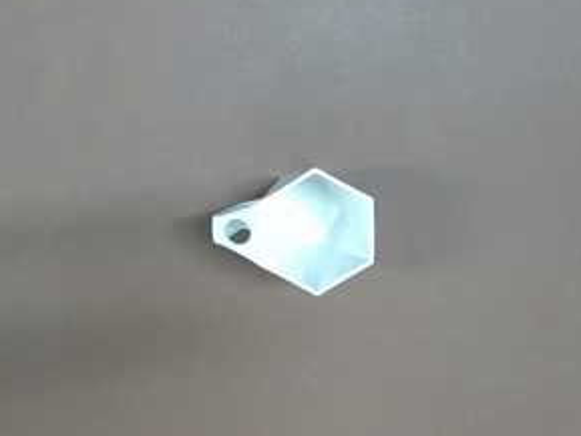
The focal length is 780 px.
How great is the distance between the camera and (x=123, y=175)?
60.6cm

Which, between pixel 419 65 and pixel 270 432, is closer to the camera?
pixel 419 65

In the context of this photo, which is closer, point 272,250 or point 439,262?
point 272,250

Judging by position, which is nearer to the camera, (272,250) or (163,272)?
(272,250)

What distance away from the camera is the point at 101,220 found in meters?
0.611

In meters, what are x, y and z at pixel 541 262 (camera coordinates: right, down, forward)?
(0.201, 0.035, 0.638)

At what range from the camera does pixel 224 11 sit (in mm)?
590

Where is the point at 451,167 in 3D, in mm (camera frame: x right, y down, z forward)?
(125, -40, 621)

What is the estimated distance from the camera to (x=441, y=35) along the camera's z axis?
60.3 cm

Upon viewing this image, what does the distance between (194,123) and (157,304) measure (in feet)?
0.487

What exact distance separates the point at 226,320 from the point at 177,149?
0.143 m

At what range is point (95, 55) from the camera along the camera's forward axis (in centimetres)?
58.9

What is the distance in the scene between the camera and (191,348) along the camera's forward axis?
633 millimetres

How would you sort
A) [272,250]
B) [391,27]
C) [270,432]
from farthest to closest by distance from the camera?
[270,432], [391,27], [272,250]

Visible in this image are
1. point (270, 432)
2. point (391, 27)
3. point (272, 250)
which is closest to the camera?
point (272, 250)

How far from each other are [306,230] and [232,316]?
10.0cm

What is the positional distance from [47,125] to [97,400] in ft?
0.750

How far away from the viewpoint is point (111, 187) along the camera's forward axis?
607mm

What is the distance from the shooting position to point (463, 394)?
0.653m

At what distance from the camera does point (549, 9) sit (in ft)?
1.986

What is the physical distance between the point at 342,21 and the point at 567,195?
22.6 centimetres

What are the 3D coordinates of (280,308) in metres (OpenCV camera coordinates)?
(-0.009, 0.073, 0.632)

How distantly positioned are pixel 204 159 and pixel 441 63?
0.650 ft
